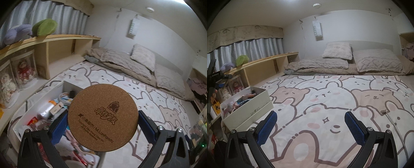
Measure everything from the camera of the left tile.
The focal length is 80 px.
(1) Does the gap between the lens and the cork coaster at <103, 117> exceed 20 centimetres?
Solution: no
(2) From where the camera is, is the spot at pixel <154, 91> the more distant one compared to the spot at pixel <91, 96>?
Solution: yes
(3) What's the depth to the spot at pixel <79, 98>?
Solution: 10.4 centimetres
